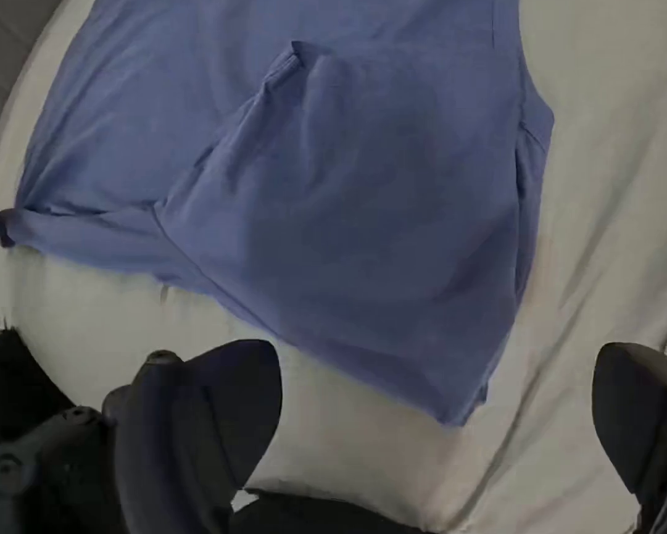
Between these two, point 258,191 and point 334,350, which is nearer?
point 334,350

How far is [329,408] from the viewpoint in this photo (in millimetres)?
180

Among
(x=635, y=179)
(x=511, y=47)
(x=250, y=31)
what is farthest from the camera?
(x=250, y=31)

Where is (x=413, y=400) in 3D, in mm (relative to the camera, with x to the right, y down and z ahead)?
(35, 66, 162)

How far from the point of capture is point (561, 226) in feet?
0.465

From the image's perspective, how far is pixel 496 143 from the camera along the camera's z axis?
0.518 ft

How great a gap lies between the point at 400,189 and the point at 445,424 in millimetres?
120

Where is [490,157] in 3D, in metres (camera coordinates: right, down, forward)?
(0.079, -0.055, 0.159)

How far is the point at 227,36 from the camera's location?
0.251 m

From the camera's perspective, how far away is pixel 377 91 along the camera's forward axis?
0.187 m

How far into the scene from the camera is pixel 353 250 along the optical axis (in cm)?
18.0

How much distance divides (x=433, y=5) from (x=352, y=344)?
219 millimetres

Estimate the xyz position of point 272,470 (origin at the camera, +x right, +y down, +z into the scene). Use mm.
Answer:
(-43, 121, 192)

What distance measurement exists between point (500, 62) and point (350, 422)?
0.218 m

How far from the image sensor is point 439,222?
6.52 inches

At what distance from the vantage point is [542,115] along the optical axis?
14.9cm

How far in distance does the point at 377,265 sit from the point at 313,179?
0.062 metres

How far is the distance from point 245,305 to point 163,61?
255mm

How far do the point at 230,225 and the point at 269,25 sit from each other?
0.164m

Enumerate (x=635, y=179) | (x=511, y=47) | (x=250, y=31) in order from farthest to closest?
(x=250, y=31) → (x=511, y=47) → (x=635, y=179)

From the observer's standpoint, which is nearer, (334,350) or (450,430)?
(450,430)

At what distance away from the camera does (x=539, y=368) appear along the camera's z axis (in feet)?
0.462
